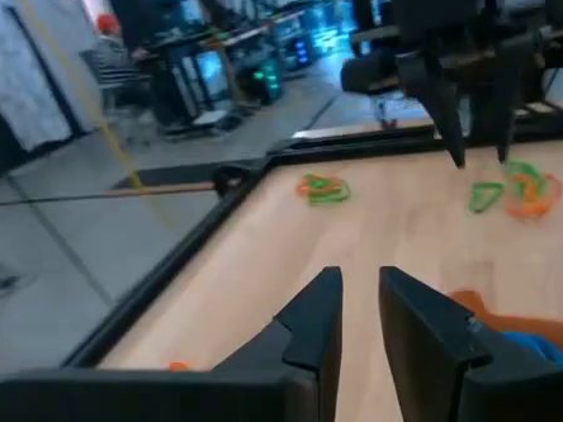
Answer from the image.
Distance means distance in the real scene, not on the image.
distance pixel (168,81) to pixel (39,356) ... 3.2 m.
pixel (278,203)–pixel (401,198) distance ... 0.2 m.
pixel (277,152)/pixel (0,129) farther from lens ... Pixel (0,129).
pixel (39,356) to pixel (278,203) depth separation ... 1.3 m.
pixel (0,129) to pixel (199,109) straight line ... 2.1 m.
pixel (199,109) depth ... 4.5 m.
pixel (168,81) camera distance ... 4.4 m.
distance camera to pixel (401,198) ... 0.5 m.
